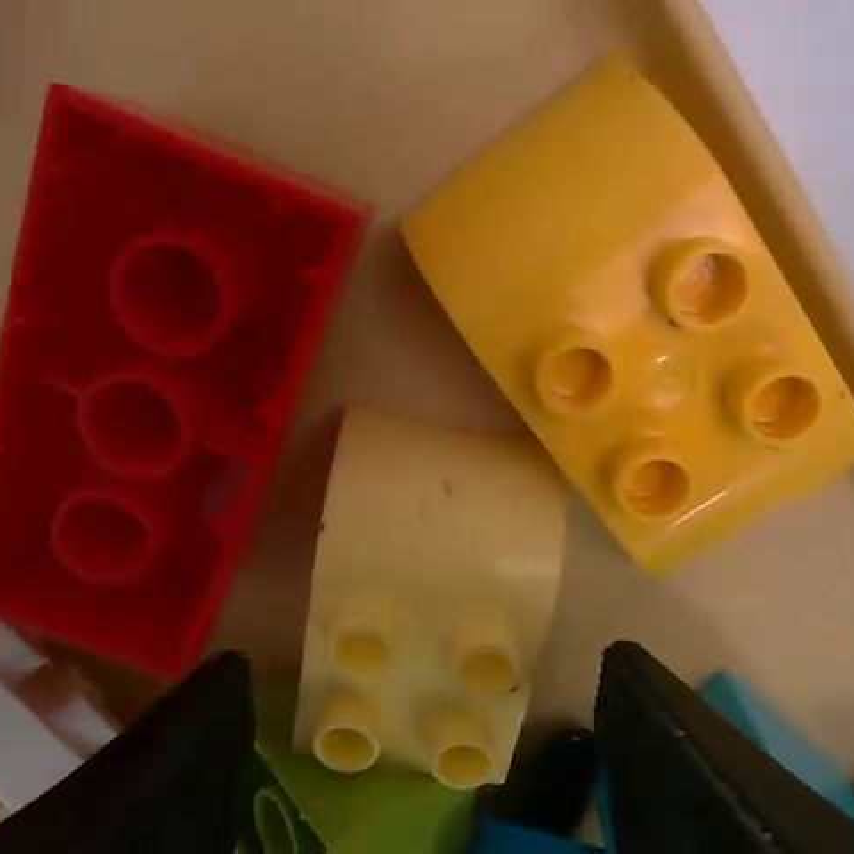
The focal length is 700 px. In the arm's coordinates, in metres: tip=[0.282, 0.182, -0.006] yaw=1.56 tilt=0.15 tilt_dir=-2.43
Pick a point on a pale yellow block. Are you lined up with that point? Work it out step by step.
Pale yellow block: at (436, 507)
Going straight down, the gripper lands at: (429, 678)
Offset right in the image ≈ 0.001 m
Offset up in the image ≈ 0.024 m
Image right, in the arm's axes = (cos(yaw), sin(yaw)) = (cos(1.56), sin(1.56)) = (0.011, 1.000)
Image up, in the arm's axes = (-sin(yaw), cos(yaw)) = (-1.000, 0.011)
Move = offset right × image right + offset up × image up = 0.001 × (0.011, 1.000) + 0.024 × (-1.000, 0.011) = (-0.024, 0.001) m
Goal = tip + move = (0.282, 0.182) + (-0.024, 0.001) = (0.258, 0.183) m
Length of the move = √((-0.024)² + 0.001²) = 0.024 m
Lined up (within 0.02 m)? 0.024 ≥ 0.02, so no
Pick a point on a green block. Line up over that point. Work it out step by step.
Green block: at (376, 810)
Going straight down, the gripper lands at: (429, 678)
Offset right in the image ≈ -0.008 m
Offset up in the image ≈ -0.021 m
Image right, in the arm's axes = (cos(yaw), sin(yaw)) = (cos(1.56), sin(1.56)) = (0.011, 1.000)
Image up, in the arm's axes = (-sin(yaw), cos(yaw)) = (-1.000, 0.011)
Move = offset right × image right + offset up × image up = -0.008 × (0.011, 1.000) + (-0.021) × (-1.000, 0.011) = (0.021, -0.008) m
Goal = tip + move = (0.282, 0.182) + (0.021, -0.008) = (0.303, 0.174) m
Length of the move = √(0.021² + (-0.008)²) = 0.022 m
Lined up to begin with (within 0.02 m)? 0.022 ≥ 0.02, so no
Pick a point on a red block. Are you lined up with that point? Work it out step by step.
Red block: at (258, 249)
Going straight down, the gripper lands at: (429, 678)
Offset right in the image ≈ -0.019 m
Offset up in the image ≈ 0.058 m
Image right, in the arm's axes = (cos(yaw), sin(yaw)) = (cos(1.56), sin(1.56)) = (0.011, 1.000)
Image up, in the arm's axes = (-sin(yaw), cos(yaw)) = (-1.000, 0.011)
Move = offset right × image right + offset up × image up = -0.019 × (0.011, 1.000) + 0.058 × (-1.000, 0.011) = (-0.058, -0.018) m
Goal = tip + move = (0.282, 0.182) + (-0.058, -0.018) = (0.224, 0.164) m
Length of the move = √((-0.058)² + (-0.018)²) = 0.061 m
Lined up (within 0.02 m)? 0.061 ≥ 0.02, so no
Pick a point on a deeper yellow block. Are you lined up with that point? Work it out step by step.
Deeper yellow block: at (641, 303)
Going straight down, the gripper lands at: (429, 678)
Offset right in the image ≈ 0.023 m
Offset up in the image ≈ 0.052 m
Image right, in the arm's axes = (cos(yaw), sin(yaw)) = (cos(1.56), sin(1.56)) = (0.011, 1.000)
Image up, in the arm's axes = (-sin(yaw), cos(yaw)) = (-1.000, 0.011)
Move = offset right × image right + offset up × image up = 0.023 × (0.011, 1.000) + 0.052 × (-1.000, 0.011) = (-0.052, 0.024) m
Goal = tip + move = (0.282, 0.182) + (-0.052, 0.024) = (0.230, 0.206) m
Length of the move = √((-0.052)² + 0.024²) = 0.057 m
Lined up (within 0.02 m)? 0.057 ≥ 0.02, so no
